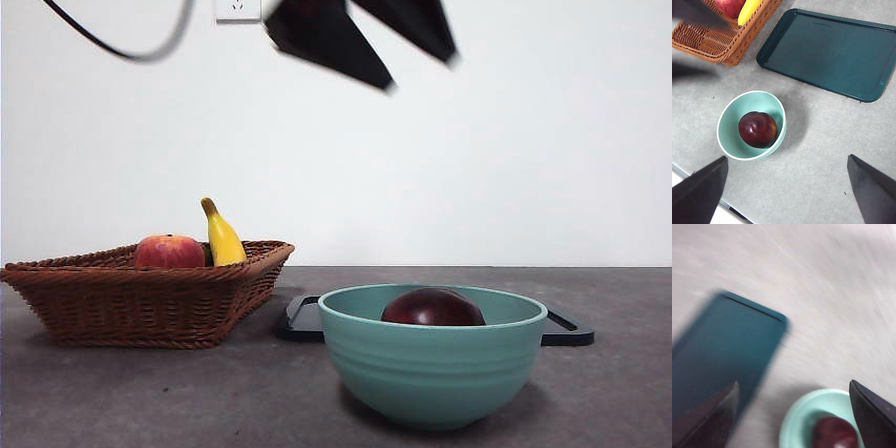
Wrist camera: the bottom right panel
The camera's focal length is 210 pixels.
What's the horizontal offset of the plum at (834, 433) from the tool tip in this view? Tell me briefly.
About 1.8 inches right, I think.
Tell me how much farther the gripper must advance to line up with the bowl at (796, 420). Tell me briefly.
4.4 inches or so.
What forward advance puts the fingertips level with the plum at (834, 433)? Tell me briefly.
The plum at (834, 433): 3.4 inches.
